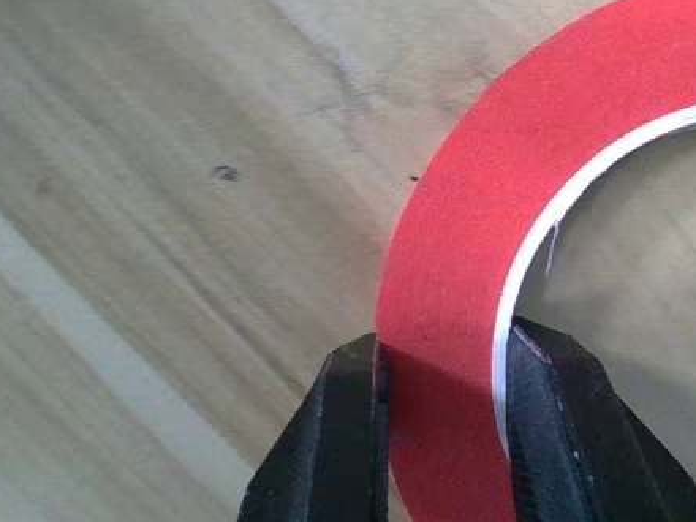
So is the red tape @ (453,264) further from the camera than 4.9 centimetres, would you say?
Yes.
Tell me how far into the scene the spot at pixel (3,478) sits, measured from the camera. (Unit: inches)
Roughly 4.7 inches.
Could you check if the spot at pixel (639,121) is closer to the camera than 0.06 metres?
No.
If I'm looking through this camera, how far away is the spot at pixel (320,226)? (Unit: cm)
Roughly 11.1 centimetres.
